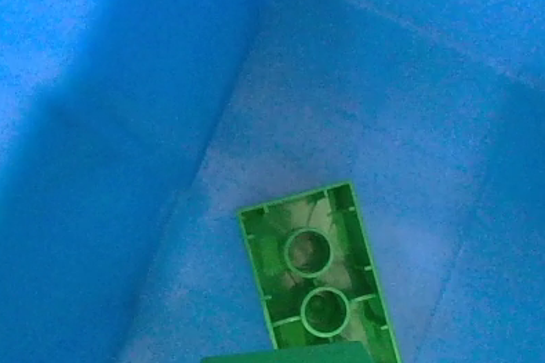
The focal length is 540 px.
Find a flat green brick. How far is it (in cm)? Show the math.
Position in the image: (316, 283)
Endpoints: (263, 310), (376, 279)
Apparent span = sqrt((376 - 263)**2 + (310 - 279)**2) = 117 px
Actual span ~ 3.2 cm
Depth = focal length * actual span / apparent span = 540 * 3.2 / 117 = 14.8 cm
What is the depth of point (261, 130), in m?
0.16
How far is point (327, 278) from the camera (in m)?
0.15
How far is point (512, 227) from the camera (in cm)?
17.1
